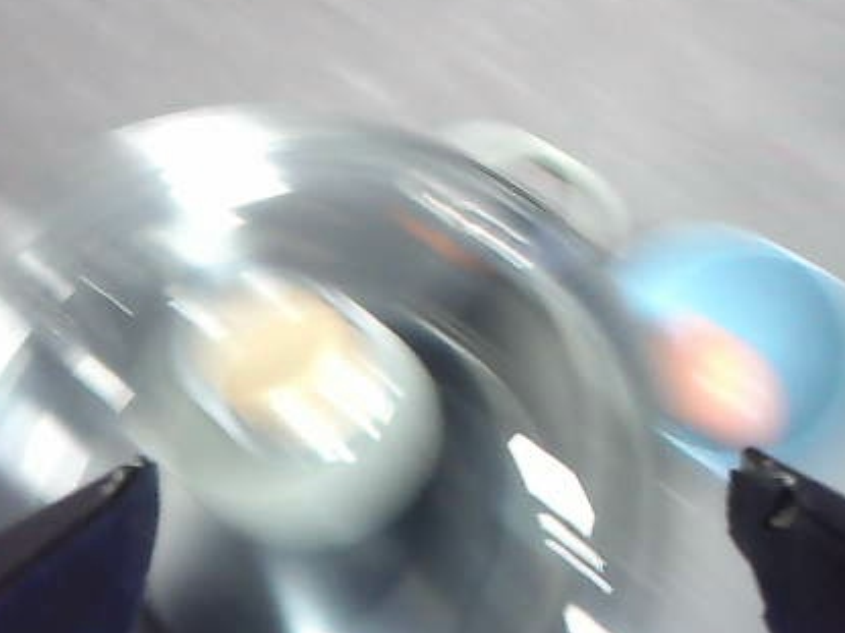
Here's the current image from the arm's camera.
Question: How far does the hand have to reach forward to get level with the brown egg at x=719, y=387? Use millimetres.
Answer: 262 mm.

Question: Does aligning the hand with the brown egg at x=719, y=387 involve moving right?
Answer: Yep.

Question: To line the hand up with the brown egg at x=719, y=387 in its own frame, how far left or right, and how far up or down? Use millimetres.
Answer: Right 123 mm, then down 113 mm.

